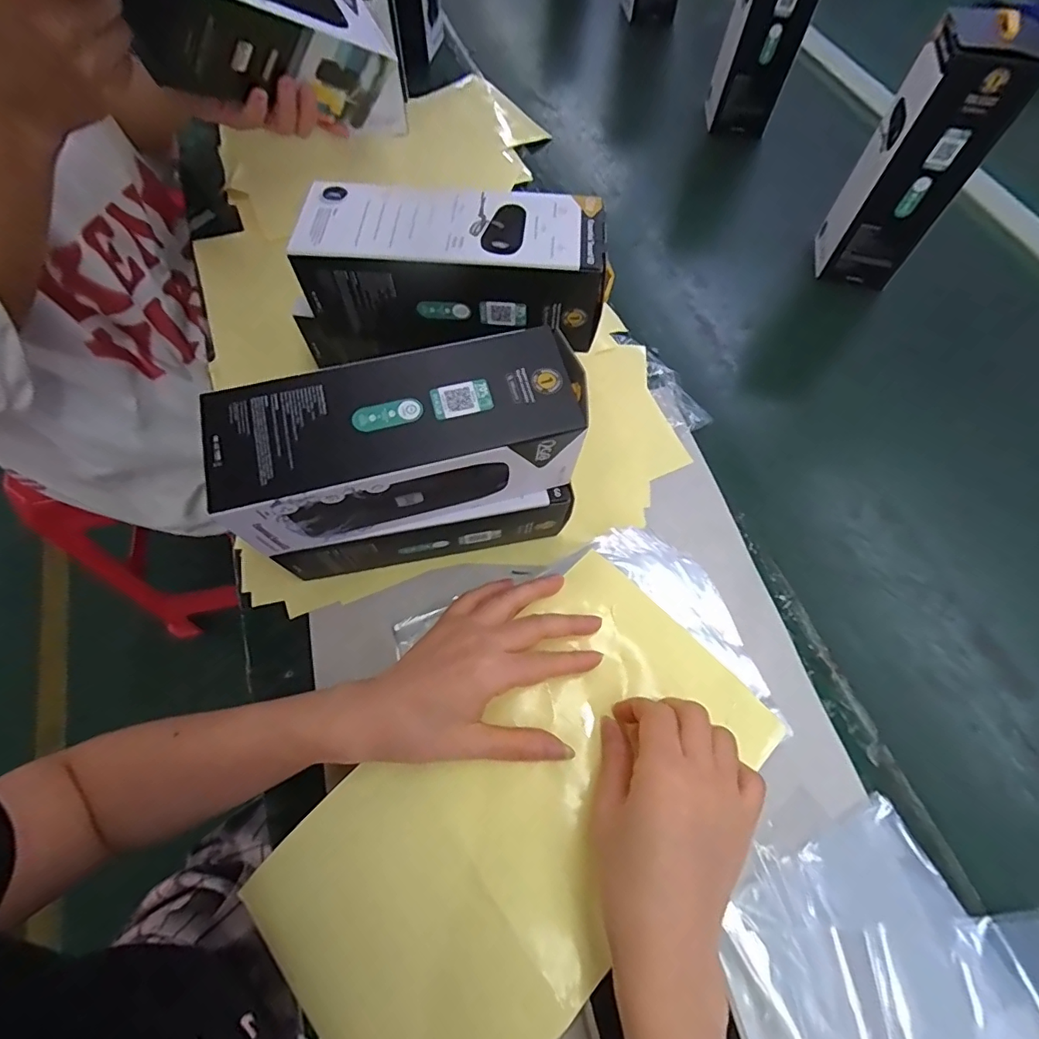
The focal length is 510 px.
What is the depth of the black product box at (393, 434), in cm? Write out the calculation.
Edges: (205, 481), (586, 406)
Actual size ~ 23.3 cm
Size in pixels = sqrt((586 - 205)**2 + (481 - 406)**2) = 388 px
Distance = focal length * actual size / size in pixels = 510 * 23.3 / 388 = 30.6 cm
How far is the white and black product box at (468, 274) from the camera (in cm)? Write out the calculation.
Edges: (290, 266), (607, 247)
Actual size ~ 23.0 cm
Size in pixels = sqrt((607 - 290)**2 + (266 - 247)**2) = 318 px
Distance = focal length * actual size / size in pixels = 510 * 23.0 / 318 = 36.9 cm
